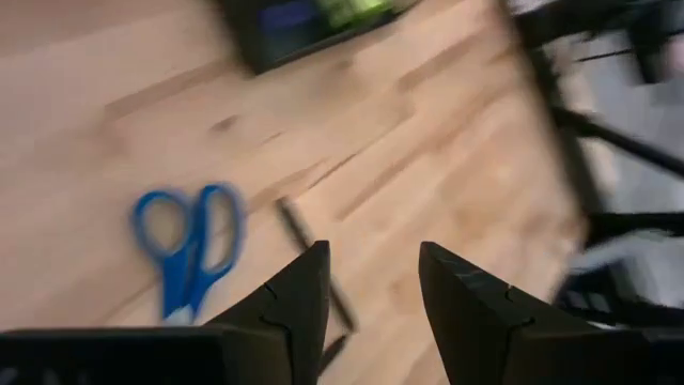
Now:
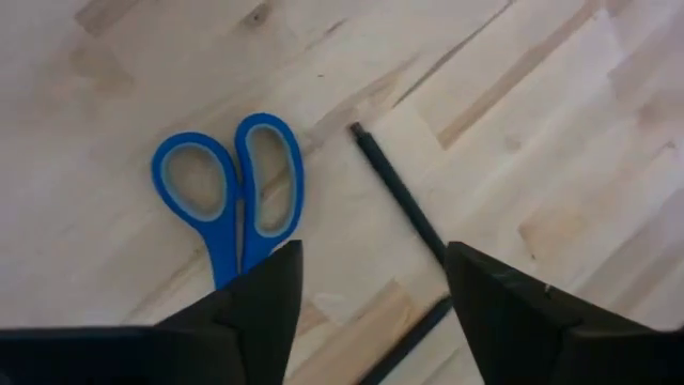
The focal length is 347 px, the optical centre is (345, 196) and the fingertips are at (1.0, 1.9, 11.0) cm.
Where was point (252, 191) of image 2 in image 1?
[204, 237]
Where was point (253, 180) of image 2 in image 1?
[206, 229]
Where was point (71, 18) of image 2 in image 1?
[101, 107]
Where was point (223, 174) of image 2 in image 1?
[184, 223]
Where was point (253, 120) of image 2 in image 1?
[213, 187]
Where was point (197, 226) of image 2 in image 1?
[157, 258]
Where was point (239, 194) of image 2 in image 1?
[195, 237]
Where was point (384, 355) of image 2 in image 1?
out of view
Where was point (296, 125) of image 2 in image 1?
[240, 195]
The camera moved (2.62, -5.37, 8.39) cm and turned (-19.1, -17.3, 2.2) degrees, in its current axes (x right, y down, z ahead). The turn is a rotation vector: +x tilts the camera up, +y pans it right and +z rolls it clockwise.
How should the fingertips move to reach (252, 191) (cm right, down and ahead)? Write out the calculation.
Match in image 1: (204, 237)
Lens distortion: small
Without the rotation = (204, 237) rotated by (19.1, 17.3, -2.2) degrees = (315, 124)
Shift in y = 124 − 191 = -67 px
Pixels from centre = 124 − 196 = -72 px
Depth = (focal length × move down − pixels from centre × move ahead) ÷ shift = (347 × (-5.37) − (-72) × 8.39) ÷ (-67) = (-1863.39 − (-604.08)) ÷ (-67) = -1259.31 ÷ (-67) = 18.8 cm
Right of the camera = (x − centre x) × depth ÷ focal length = (252 − 345) × 18.8 ÷ 347 = -5.0 cm
Down from the camera = (y − centre y) × depth ÷ focal length = (191 − 196) × 18.8 ÷ 347 = -0.3 cm
Offset = (right, down, depth) − fingertips = (-5.0, -0.3, 18.8) − (1.0, 1.9, 11.0) = (-6.0, -2.2, 7.8) cm
Between the fingers? no
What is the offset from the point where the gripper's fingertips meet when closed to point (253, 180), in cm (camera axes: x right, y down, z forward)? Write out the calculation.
Match in image 1: (206, 229)
Lens distortion: small
Without the rotation = (206, 229) rotated by (19.1, 17.3, -2.2) degrees = (316, 116)
Shift in y = 116 − 180 = -64 px
Pixels from centre = 116 − 196 = -80 px
Depth = (focal length × move down − pixels from centre × move ahead) ÷ shift = (347 × (-5.37) − (-80) × 8.39) ÷ (-64) = (-1863.39 − (-671.2)) ÷ (-64) = -1192.19 ÷ (-64) = 18.6 cm
Right of the camera = (x − centre x) × depth ÷ focal length = (253 − 345) × 18.6 ÷ 347 = -4.9 cm
Down from the camera = (y − centre y) × depth ÷ focal length = (180 − 196) × 18.6 ÷ 347 = -0.9 cm
Offset = (right, down, depth) − fingertips = (-4.9, -0.9, 18.6) − (1.0, 1.9, 11.0) = (-5.9, -2.8, 7.6) cm
Between the fingers? no
